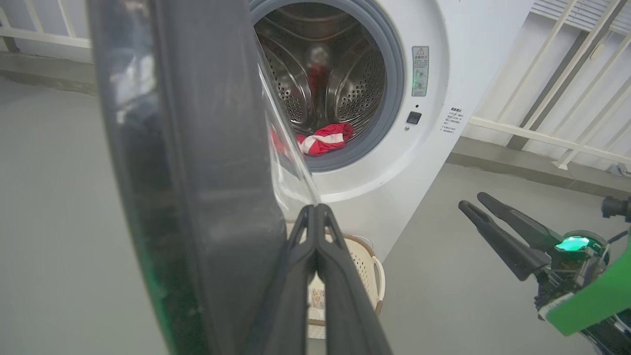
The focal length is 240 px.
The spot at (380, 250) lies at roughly 0.70 m from the camera.
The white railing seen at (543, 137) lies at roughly 1.45 m from the camera.
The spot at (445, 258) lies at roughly 0.84 m from the camera.
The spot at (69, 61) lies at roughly 1.23 m from the camera.
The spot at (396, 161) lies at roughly 0.52 m from the camera.
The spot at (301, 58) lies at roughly 0.74 m from the camera.
